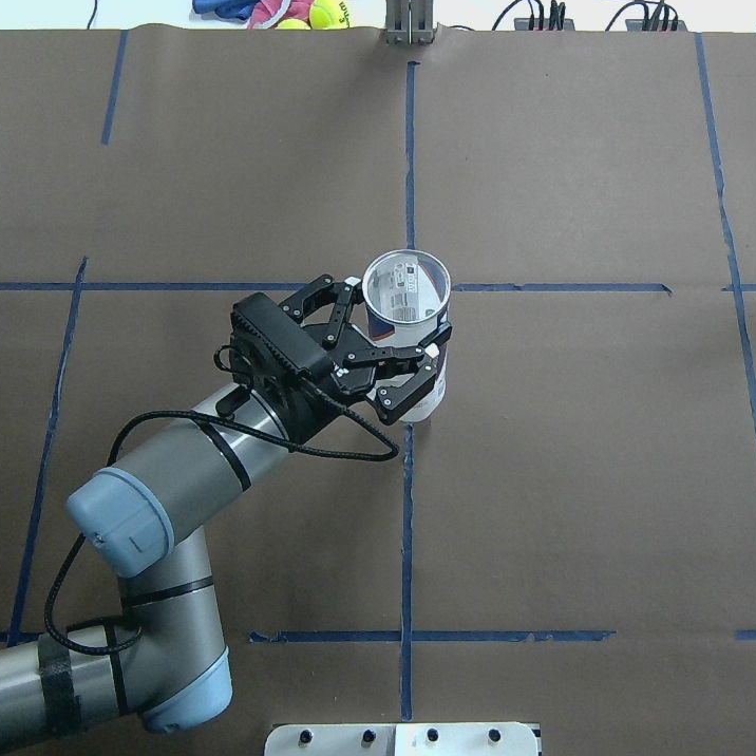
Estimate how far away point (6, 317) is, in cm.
88.2
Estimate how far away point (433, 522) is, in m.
0.80
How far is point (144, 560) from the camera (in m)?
0.52
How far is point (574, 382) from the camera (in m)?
0.86
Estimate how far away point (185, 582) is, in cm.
60.4
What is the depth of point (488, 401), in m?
0.85
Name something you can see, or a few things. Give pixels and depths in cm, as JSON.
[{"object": "blue cloth", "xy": [229, 8], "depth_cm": 117.7}, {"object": "aluminium frame post", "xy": [408, 18], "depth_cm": 99.1}, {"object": "pink cloth", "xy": [300, 6], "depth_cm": 115.4}, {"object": "spare tennis balls on desk", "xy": [326, 12], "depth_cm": 111.0}, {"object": "black cable connectors", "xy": [660, 17], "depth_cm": 111.9}]
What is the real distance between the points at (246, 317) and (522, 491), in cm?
40.4
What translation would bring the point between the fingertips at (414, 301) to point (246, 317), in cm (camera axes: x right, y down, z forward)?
-11.7, 2.5, -14.1
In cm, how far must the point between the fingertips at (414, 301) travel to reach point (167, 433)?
24.5
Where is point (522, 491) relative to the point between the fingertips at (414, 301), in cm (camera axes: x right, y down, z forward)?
11.6, 19.4, 14.3
